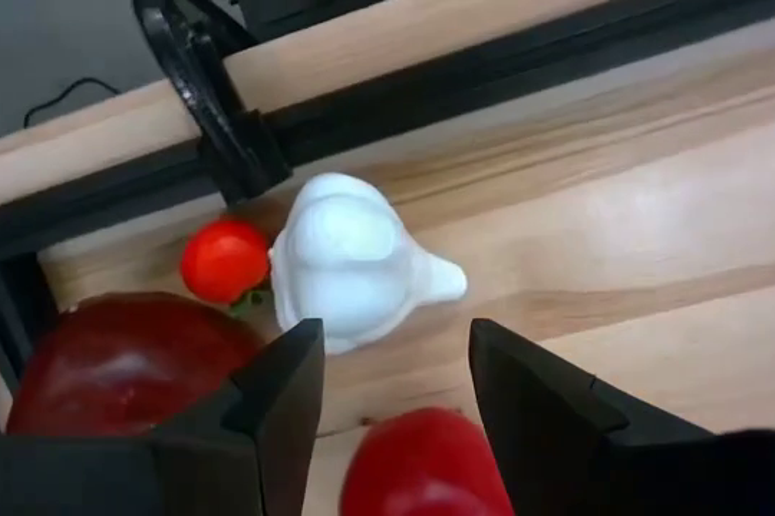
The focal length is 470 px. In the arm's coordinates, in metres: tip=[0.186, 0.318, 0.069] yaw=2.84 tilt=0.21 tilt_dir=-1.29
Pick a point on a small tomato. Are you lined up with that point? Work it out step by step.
Small tomato: at (227, 258)
Going straight down, the gripper lands at: (407, 302)
Gap right in the image: about -0.064 m
Gap up in the image: about 0.011 m
Image right, in the arm's axes = (cos(yaw), sin(yaw)) = (cos(2.84), sin(2.84)) = (-0.955, 0.297)
Image up, in the arm's axes = (-sin(yaw), cos(yaw)) = (-0.297, -0.955)
Move = gap right * image right + gap up * image up = -0.064 * (-0.955, 0.297) + 0.011 * (-0.297, -0.955) = (0.058, -0.030) m
Target = tip + move = (0.186, 0.318) + (0.058, -0.030) = (0.244, 0.288) m
Length of the move = sqrt(0.058^2 + (-0.030)^2) = 0.065 m
Lined up (within 0.02 m)? 0.065 >= 0.02, so no
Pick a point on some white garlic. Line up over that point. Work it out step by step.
White garlic: at (350, 258)
Going straight down, the gripper lands at: (407, 302)
Gap right in the image: about -0.015 m
Gap up in the image: about 0.016 m
Image right, in the arm's axes = (cos(yaw), sin(yaw)) = (cos(2.84), sin(2.84)) = (-0.955, 0.297)
Image up, in the arm's axes = (-sin(yaw), cos(yaw)) = (-0.297, -0.955)
Move = gap right * image right + gap up * image up = -0.015 * (-0.955, 0.297) + 0.016 * (-0.297, -0.955) = (0.010, -0.020) m
Target = tip + move = (0.186, 0.318) + (0.010, -0.020) = (0.196, 0.298) m
Length of the move = sqrt(0.010^2 + (-0.020)^2) = 0.022 m
Already lined up (within 0.02 m)? 0.022 >= 0.02, so no
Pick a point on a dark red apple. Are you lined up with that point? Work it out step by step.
Dark red apple: at (128, 364)
Going straight down, the gripper lands at: (407, 302)
Gap right in the image: about -0.083 m
Gap up in the image: about -0.016 m
Image right, in the arm's axes = (cos(yaw), sin(yaw)) = (cos(2.84), sin(2.84)) = (-0.955, 0.297)
Image up, in the arm's axes = (-sin(yaw), cos(yaw)) = (-0.297, -0.955)
Move = gap right * image right + gap up * image up = -0.083 * (-0.955, 0.297) + (-0.016) * (-0.297, -0.955) = (0.084, -0.009) m
Target = tip + move = (0.186, 0.318) + (0.084, -0.009) = (0.270, 0.309) m
Length of the move = sqrt(0.084^2 + (-0.009)^2) = 0.084 m
Lined up (within 0.02 m)? 0.084 >= 0.02, so no
